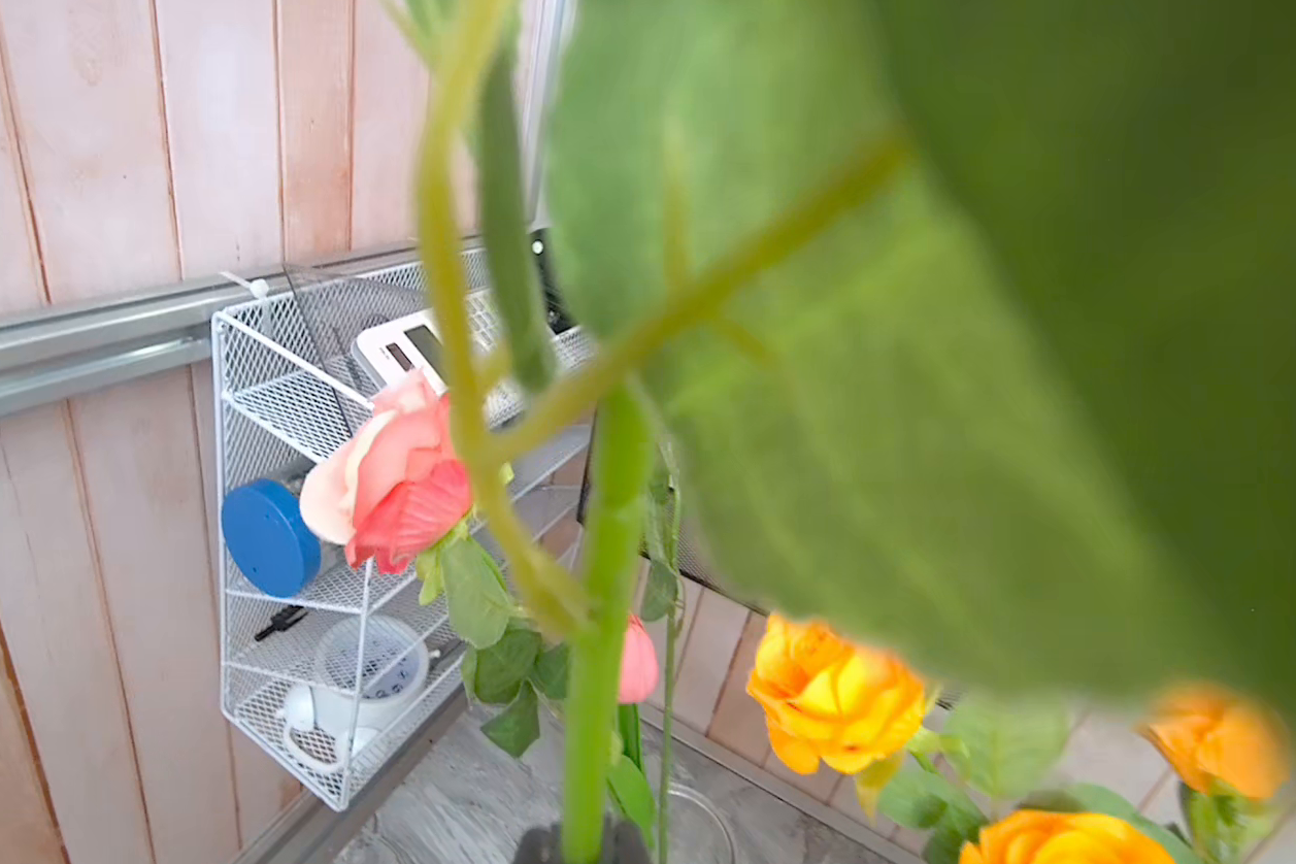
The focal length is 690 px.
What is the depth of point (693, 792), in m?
0.671
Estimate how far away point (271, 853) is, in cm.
56.7
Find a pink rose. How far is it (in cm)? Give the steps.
Location: (387, 496)
Edge pixels: (352, 436), (447, 531)
Span in pixels = √((447 − 352)² + (531 − 436)²) = 134 px
Real span ≈ 5.2 cm
Depth = focal length × real span ÷ span in pixels = 690 × 5.2 ÷ 134 = 26.8 cm
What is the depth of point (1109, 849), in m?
0.240
